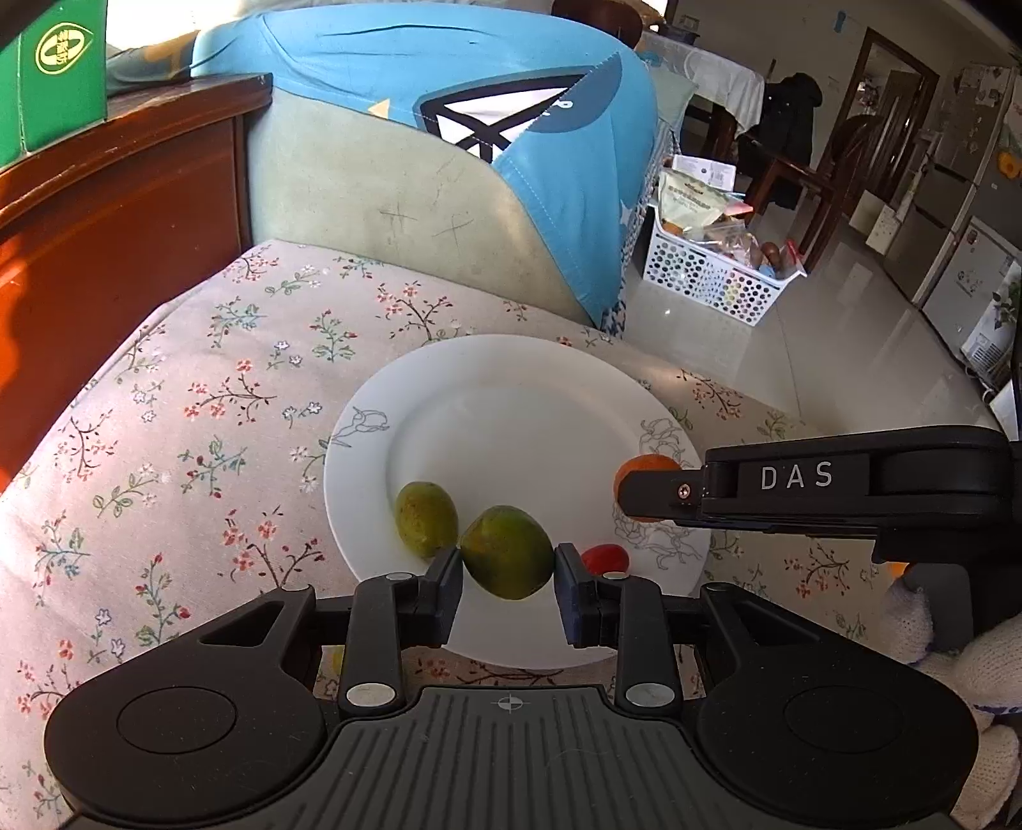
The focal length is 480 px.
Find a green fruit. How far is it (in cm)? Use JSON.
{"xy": [427, 519], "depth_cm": 20.1}
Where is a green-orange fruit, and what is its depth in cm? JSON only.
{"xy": [508, 553], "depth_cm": 14.3}
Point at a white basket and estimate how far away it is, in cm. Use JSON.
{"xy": [716, 272], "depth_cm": 107.3}
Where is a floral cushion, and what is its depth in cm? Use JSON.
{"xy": [192, 415], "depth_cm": 24.0}
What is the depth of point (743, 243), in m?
1.043
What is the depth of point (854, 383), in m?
1.170
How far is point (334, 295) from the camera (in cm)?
32.5
